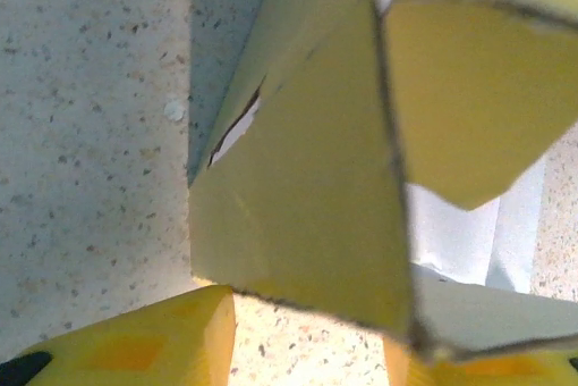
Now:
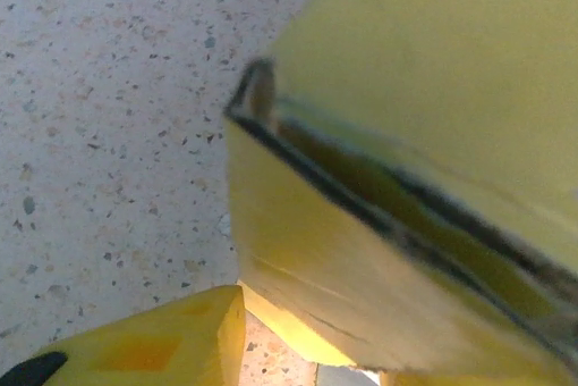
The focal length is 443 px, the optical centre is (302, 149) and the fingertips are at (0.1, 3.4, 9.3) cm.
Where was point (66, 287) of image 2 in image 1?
[28, 196]
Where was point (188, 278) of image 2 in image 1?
[148, 165]
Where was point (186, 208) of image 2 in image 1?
[128, 101]
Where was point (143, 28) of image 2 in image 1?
out of view
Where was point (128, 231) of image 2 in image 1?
[76, 131]
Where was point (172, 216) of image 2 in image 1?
[117, 110]
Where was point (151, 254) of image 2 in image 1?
[106, 150]
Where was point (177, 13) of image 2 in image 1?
out of view
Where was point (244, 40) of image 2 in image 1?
out of view
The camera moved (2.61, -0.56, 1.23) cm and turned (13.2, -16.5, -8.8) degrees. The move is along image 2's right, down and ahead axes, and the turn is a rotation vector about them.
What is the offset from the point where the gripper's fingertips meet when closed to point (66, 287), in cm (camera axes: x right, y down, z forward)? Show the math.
Same point in image 1: (28, 196)
Lens distortion: small
Without the rotation = (28, 196) rotated by (-13.2, 16.5, 8.8) degrees = (164, 261)
Shift in x = 164 - 66 = 98 px
Pixels from centre = 164 - 302 = -138 px
Depth = (focal length * move right - pixels from centre * move ahead) / shift = (443 * 2.61 - (-138) * 1.23) / 98 = (1156.23 - (-169.74)) / 98 = 1325.97 / 98 = 13.5 cm
Right of the camera = (x - centre x) * depth / focal length = (66 - 302) * 13.5 / 443 = -7.2 cm
Down from the camera = (y - centre y) * depth / focal length = (287 - 149) * 13.5 / 443 = 4.2 cm
Offset = (right, down, depth) - fingertips = (-7.2, 4.2, 13.5) - (0.1, 3.4, 9.3) = (-7.3, 0.8, 4.2) cm
Is that point where the fingertips would close? no
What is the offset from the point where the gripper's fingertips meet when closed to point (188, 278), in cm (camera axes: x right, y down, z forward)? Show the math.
Same point in image 1: (148, 165)
Lens distortion: small
Without the rotation = (148, 165) rotated by (-13.2, 16.5, 8.8) degrees = (271, 252)
Shift in x = 271 - 188 = 83 px
Pixels from centre = 271 - 302 = -31 px
Depth = (focal length * move right - pixels from centre * move ahead) / shift = (443 * 2.61 - (-31) * 1.23) / 83 = (1156.23 - (-38.13)) / 83 = 1194.36 / 83 = 14.4 cm
Right of the camera = (x - centre x) * depth / focal length = (188 - 302) * 14.4 / 443 = -3.7 cm
Down from the camera = (y - centre y) * depth / focal length = (278 - 149) * 14.4 / 443 = 4.2 cm
Offset = (right, down, depth) - fingertips = (-3.7, 4.2, 14.4) - (0.1, 3.4, 9.3) = (-3.8, 0.8, 5.1) cm
Is that point where the fingertips would close? no
